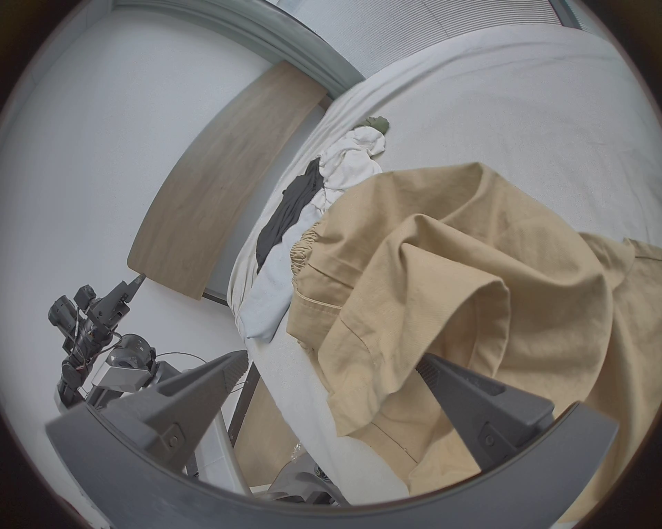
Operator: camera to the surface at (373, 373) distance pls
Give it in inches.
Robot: 3.6in
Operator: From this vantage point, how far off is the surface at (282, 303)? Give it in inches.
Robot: 12.7in
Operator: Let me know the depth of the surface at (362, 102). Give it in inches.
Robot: 21.2in
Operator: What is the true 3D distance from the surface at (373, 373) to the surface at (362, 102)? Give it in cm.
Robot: 83.3cm
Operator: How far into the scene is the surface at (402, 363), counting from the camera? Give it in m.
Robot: 0.070m
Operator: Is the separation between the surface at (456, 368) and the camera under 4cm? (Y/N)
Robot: N
